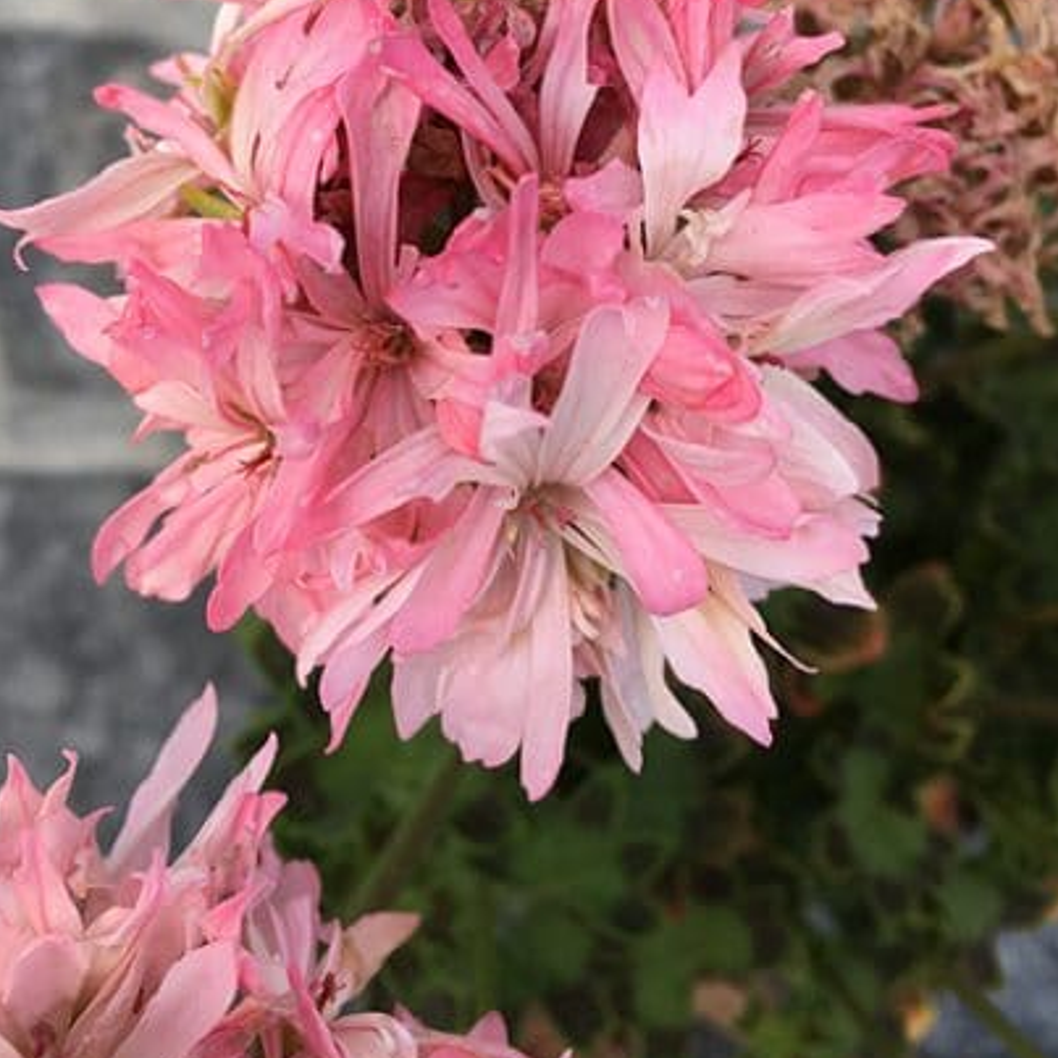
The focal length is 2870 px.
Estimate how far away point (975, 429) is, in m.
0.359
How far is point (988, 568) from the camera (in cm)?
35.3
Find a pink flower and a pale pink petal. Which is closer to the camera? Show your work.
Pink flower: at (497, 290), depth ≈ 22.8 cm
Pale pink petal: at (164, 786), depth ≈ 25.3 cm
Comparison: 22.8 < 25.3
Answer: pink flower
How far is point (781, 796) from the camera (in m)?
0.343
